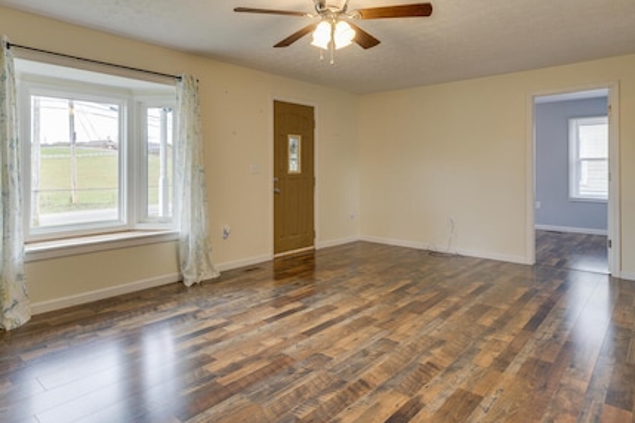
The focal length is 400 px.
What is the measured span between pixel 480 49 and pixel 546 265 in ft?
9.21

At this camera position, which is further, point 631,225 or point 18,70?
point 631,225

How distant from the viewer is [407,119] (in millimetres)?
6025

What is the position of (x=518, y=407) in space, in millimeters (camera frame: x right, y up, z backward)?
(1019, -980, -2133)

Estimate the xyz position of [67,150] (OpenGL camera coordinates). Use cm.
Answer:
(-251, 63, -393)

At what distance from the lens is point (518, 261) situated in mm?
5167

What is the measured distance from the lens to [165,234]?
4219 millimetres

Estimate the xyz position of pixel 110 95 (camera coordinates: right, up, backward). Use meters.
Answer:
(-2.21, 1.25, -4.11)

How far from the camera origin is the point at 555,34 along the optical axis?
3558 mm

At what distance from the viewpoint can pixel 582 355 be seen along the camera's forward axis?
2686 mm

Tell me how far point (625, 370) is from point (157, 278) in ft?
12.8

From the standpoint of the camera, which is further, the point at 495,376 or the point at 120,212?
the point at 120,212

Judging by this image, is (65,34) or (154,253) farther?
(154,253)

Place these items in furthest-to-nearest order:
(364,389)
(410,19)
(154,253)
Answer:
(154,253), (410,19), (364,389)

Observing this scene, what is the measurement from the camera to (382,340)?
9.51ft

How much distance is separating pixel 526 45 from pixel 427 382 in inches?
132

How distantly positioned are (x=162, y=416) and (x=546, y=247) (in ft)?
19.2

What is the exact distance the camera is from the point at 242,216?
4959 millimetres

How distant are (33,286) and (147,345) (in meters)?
1.35

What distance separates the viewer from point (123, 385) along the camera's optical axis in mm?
2335

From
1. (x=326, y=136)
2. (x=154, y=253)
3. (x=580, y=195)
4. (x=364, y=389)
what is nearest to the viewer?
(x=364, y=389)

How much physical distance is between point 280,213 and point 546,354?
11.6 ft

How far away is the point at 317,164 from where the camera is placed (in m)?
5.96
